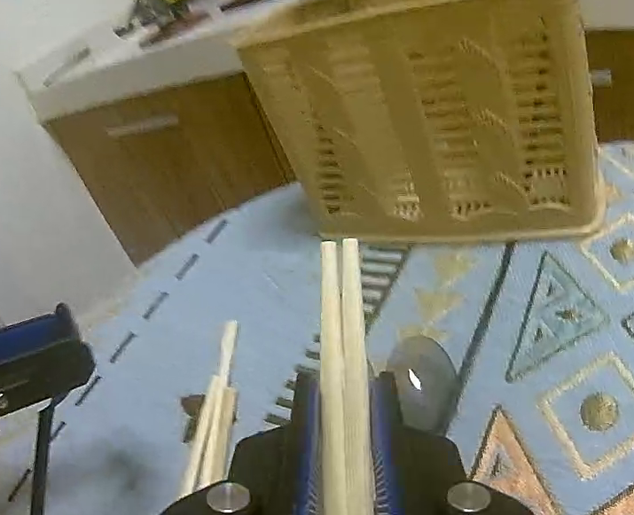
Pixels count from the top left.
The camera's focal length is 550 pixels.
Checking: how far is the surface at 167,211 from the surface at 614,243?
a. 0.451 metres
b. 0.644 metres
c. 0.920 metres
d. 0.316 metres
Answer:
b
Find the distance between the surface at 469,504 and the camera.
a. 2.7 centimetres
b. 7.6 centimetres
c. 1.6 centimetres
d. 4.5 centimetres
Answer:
b
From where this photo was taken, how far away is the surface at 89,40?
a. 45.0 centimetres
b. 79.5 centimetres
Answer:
b
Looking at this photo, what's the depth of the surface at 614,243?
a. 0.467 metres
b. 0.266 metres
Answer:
b
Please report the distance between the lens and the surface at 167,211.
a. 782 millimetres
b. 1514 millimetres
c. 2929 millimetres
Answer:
a
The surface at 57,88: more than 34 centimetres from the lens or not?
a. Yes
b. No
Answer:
a
